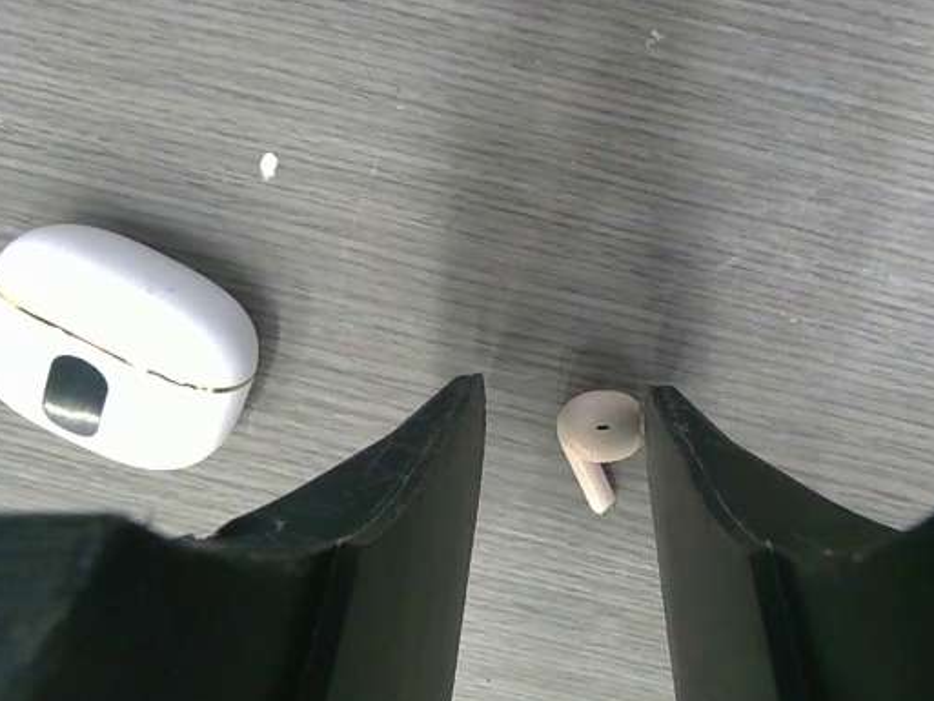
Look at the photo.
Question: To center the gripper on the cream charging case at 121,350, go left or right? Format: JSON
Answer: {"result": "left"}

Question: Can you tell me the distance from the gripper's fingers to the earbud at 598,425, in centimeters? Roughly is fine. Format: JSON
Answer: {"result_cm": 1}

